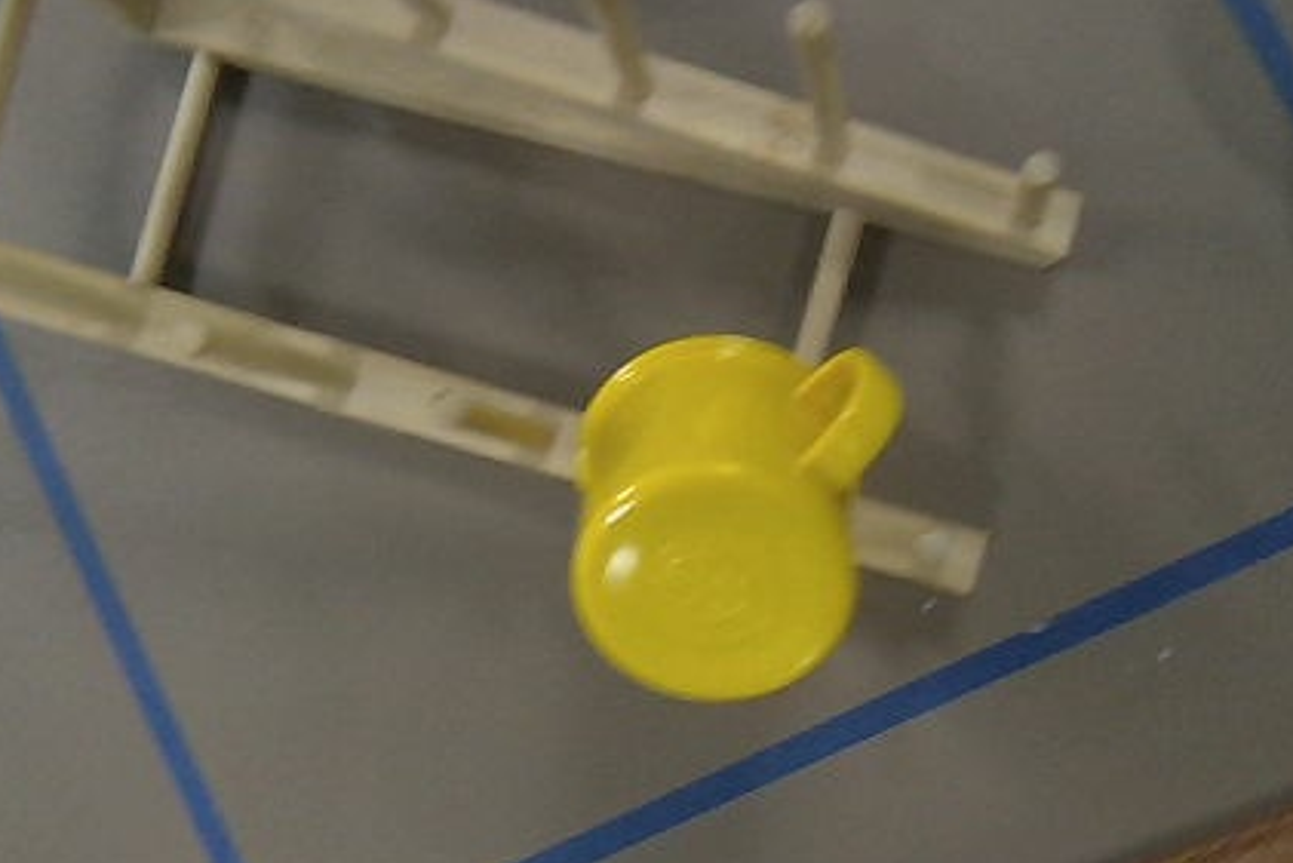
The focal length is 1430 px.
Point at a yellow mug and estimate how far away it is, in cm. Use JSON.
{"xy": [714, 538], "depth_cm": 32.4}
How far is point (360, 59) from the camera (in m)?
0.44
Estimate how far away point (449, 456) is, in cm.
45.0
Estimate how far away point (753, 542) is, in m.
0.32
